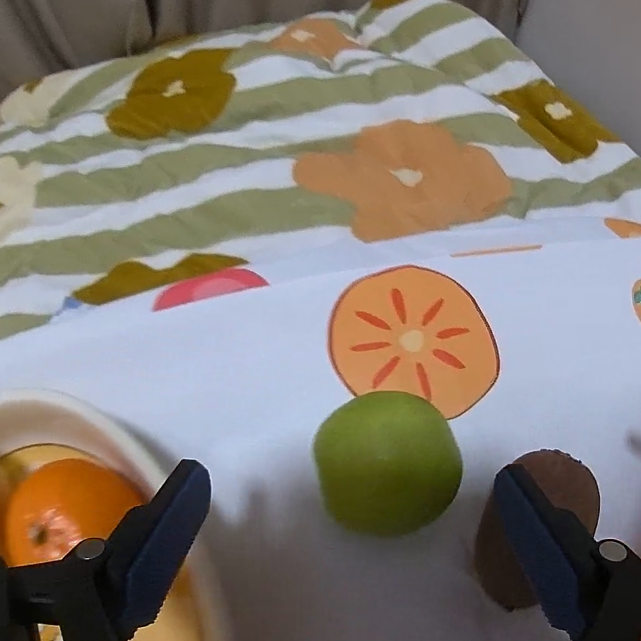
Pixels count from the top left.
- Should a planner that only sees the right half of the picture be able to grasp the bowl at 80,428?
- No
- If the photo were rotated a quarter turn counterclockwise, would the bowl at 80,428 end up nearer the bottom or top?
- Bottom
